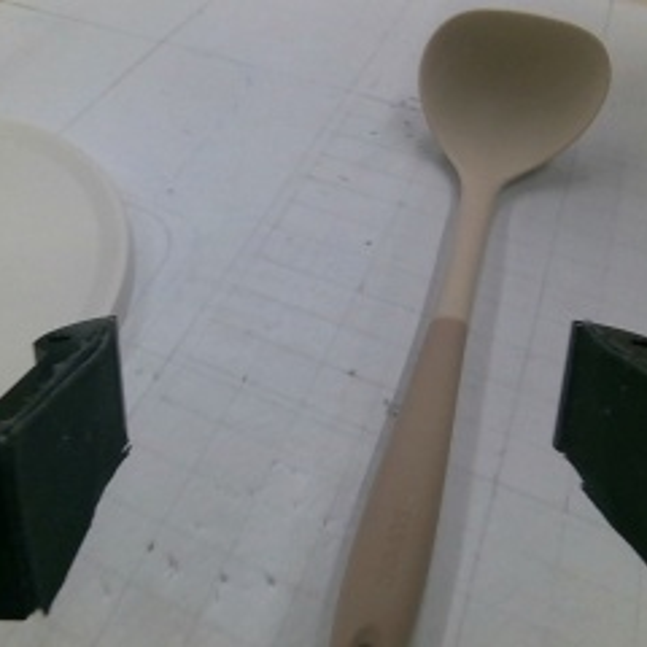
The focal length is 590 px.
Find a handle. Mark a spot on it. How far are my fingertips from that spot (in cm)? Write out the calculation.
Where the fingertips would meet: pixel (333, 362), depth: about 11.4 cm
Handle: pixel (389, 567), depth: about 16.7 cm
Ahead = object depth - fingertip depth = 16.7 - 11.4 = 5.3 cm
Right of the fingertips: about 2.1 cm
Down from the fingertips: about 6.2 cm
Distance = sqrt(ahead^2 + right^2 + down^2) = sqrt(5.3^2 + 2.1^2 + 6.2^2) = 8.4 cm
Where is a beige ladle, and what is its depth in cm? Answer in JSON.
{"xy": [516, 74], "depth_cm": 28.0}
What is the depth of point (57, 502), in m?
0.075
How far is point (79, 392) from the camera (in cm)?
8.2
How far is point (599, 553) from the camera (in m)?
0.186
